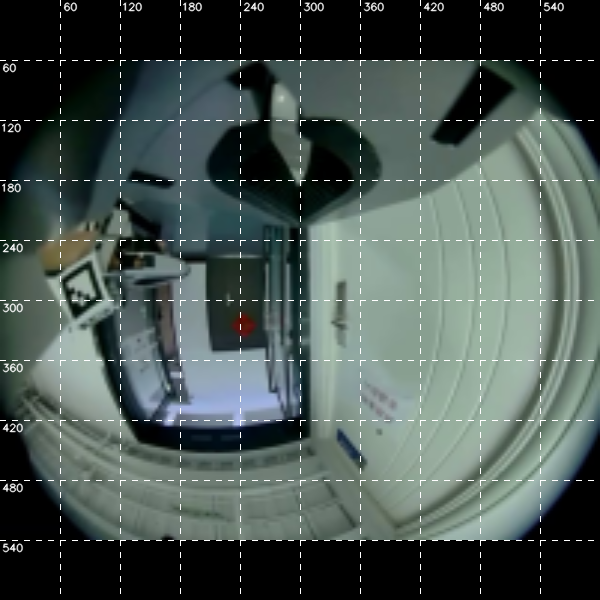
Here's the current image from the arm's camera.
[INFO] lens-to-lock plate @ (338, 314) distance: 707 mm.
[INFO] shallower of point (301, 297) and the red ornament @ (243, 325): Point (301, 297).
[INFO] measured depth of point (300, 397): 1048 mm.
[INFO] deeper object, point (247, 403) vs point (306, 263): Point (247, 403).
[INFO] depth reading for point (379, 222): 442 mm.
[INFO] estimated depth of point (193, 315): 2889 mm.
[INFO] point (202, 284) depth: 2933 mm.
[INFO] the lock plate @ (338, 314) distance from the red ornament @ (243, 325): 3037 mm.
